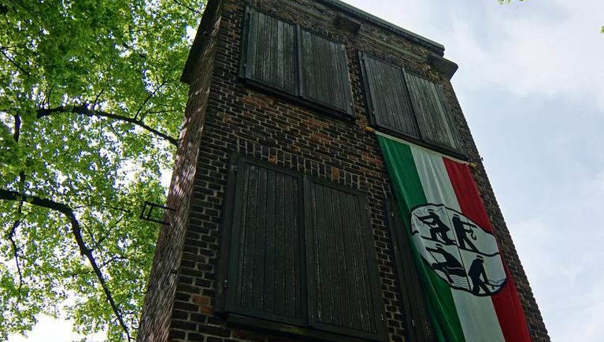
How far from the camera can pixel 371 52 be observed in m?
10.2

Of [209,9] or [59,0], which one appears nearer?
[59,0]

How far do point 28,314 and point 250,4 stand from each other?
26.9 ft

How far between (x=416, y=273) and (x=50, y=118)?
7.22 m

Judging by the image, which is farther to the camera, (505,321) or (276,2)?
(276,2)

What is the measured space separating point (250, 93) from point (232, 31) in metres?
1.58

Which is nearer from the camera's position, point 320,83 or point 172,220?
point 172,220

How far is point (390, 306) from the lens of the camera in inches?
231

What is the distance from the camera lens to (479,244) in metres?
6.94

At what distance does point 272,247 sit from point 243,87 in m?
2.79

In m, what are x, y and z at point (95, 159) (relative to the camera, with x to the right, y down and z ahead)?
(-3.65, -0.19, 10.86)

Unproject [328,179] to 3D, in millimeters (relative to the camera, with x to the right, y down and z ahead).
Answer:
(375, 109, 7015)

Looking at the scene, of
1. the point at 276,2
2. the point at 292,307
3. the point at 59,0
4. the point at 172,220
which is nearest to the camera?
the point at 292,307

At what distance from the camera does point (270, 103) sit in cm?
779

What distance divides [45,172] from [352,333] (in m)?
6.48

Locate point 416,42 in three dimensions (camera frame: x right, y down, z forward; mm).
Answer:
(2344, -2590, 11000)

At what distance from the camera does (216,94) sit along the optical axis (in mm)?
7467

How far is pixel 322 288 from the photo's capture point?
5.65m

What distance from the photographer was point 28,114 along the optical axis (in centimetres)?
853

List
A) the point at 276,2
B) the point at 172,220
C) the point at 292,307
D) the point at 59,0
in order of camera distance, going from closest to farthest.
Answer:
the point at 292,307, the point at 172,220, the point at 59,0, the point at 276,2

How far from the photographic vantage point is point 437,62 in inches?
426

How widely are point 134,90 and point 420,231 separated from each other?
24.3 feet

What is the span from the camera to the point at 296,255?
589 cm
